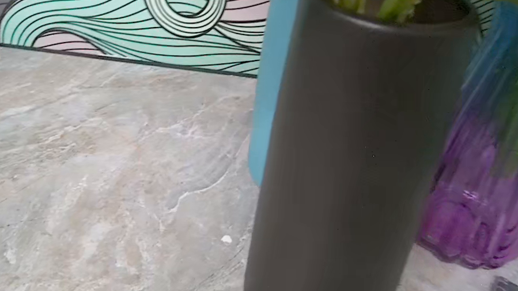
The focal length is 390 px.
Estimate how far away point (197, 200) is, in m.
0.36
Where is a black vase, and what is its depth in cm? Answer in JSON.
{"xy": [371, 86], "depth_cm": 15.1}
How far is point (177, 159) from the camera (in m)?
0.40
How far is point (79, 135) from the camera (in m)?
0.41
